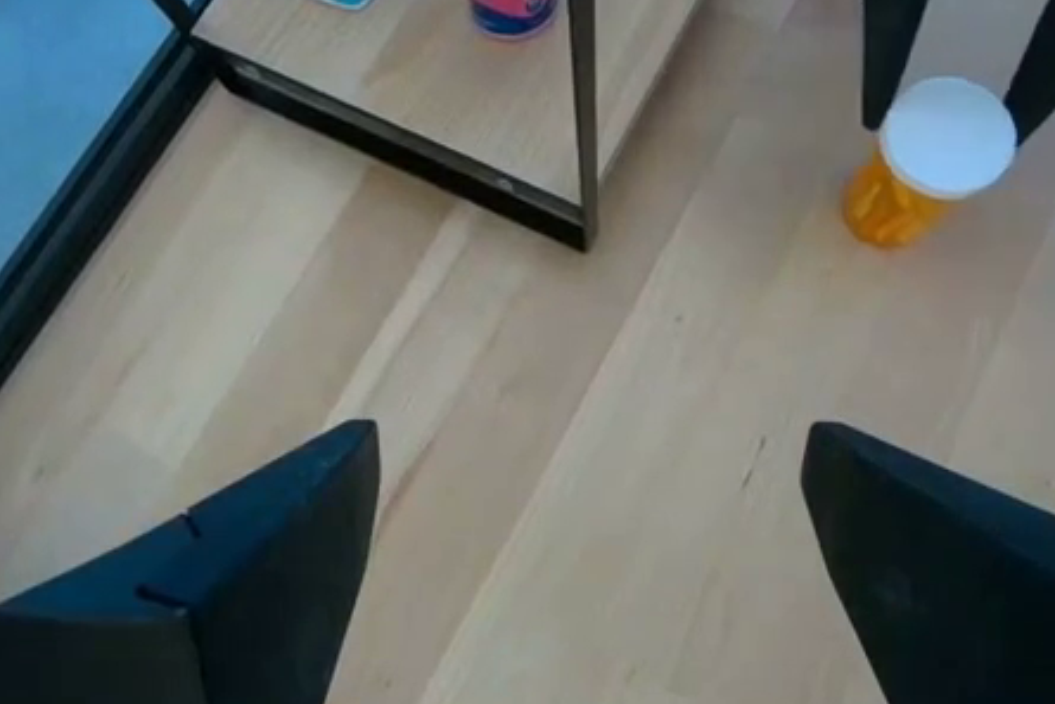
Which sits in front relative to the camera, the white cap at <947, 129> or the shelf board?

the white cap

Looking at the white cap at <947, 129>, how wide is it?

approx. 1.8 inches

